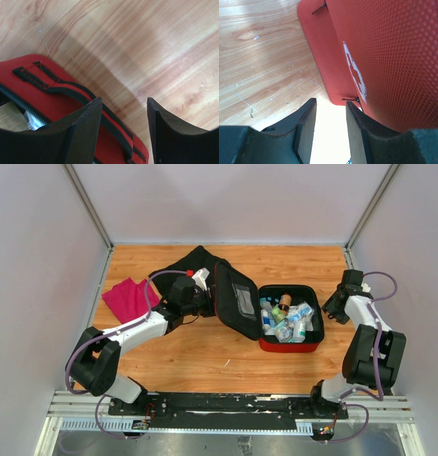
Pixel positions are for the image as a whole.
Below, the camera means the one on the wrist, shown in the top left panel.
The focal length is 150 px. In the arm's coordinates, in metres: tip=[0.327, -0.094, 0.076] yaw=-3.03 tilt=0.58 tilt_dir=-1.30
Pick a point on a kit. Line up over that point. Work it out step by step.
Kit: pixel (27, 78)
Going straight down, the gripper lands at: (130, 83)
Offset right in the picture ≈ -0.096 m
Offset up in the picture ≈ 0.022 m
Picture right, in the arm's axes = (cos(yaw), sin(yaw)) = (cos(-3.03), sin(-3.03)) = (-0.994, -0.111)
Picture up, in the arm's axes = (-sin(yaw), cos(yaw)) = (0.111, -0.994)
Move = offset right * picture right + offset up * picture up = -0.096 * (-0.994, -0.111) + 0.022 * (0.111, -0.994) = (0.098, -0.011) m
Goal = tip + move = (0.327, -0.094) + (0.098, -0.011) = (0.425, -0.105) m
Distance to move = sqrt(0.098^2 + (-0.011)^2) = 0.099 m
Already lined up (within 0.02 m)? 0.099 >= 0.02, so no
